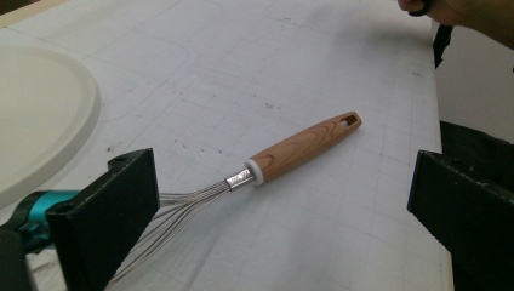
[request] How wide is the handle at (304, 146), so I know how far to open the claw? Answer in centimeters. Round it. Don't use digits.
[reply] two centimetres
